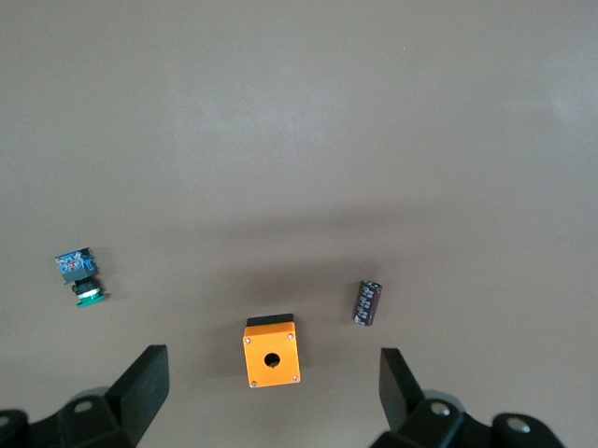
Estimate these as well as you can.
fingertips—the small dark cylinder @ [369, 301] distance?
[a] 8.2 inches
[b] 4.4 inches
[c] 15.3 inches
[c]
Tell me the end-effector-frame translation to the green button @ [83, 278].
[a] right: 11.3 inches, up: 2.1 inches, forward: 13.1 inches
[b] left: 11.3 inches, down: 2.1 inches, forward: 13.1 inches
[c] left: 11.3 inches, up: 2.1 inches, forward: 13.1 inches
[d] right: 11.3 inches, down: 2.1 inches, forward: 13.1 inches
[b]
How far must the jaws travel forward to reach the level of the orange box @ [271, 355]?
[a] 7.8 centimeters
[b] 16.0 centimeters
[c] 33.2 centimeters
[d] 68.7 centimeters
[c]
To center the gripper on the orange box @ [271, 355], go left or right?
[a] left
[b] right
[a]
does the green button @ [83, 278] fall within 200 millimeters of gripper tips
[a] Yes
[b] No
[b]
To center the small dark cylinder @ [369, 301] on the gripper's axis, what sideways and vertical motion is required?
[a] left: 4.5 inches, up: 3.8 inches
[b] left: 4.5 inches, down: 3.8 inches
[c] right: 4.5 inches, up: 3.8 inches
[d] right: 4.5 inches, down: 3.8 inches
[d]
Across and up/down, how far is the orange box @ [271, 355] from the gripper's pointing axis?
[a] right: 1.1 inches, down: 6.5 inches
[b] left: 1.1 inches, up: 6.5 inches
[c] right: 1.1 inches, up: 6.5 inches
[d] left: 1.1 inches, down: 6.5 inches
[d]
